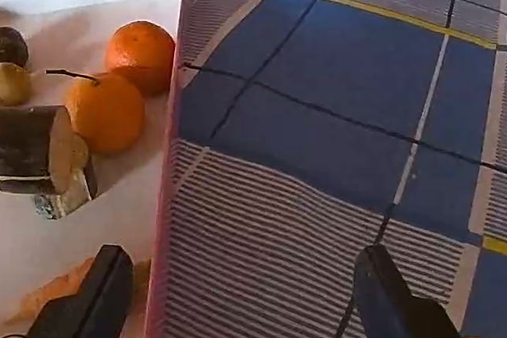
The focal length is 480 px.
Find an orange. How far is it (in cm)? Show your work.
Position in the image: (141, 48)
Edges: (113, 34), (172, 74)
Apparent span = √((172 - 113)² + (74 - 34)²) = 71 px
Real span ≈ 3.8 cm
Distance from the camera = focal length · real span / apparent span = 480 · 3.8 / 71 = 25.7 cm
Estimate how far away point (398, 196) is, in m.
0.214
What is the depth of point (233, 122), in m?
0.250
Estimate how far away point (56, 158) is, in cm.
17.4
